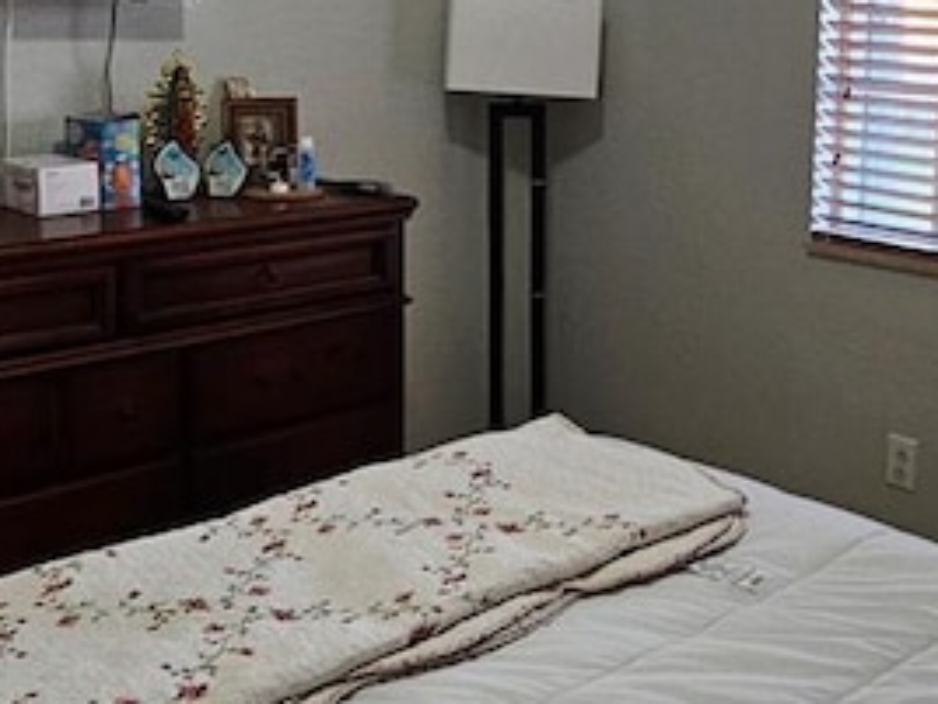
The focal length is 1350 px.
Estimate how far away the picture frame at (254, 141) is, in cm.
338.5
